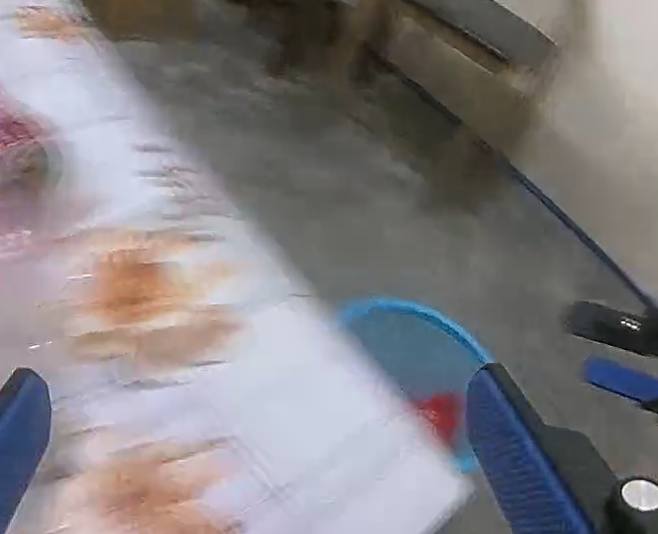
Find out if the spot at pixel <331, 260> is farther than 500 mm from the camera yes
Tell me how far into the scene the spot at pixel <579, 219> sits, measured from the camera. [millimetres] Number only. 1552
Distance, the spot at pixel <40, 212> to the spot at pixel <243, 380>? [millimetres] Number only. 162
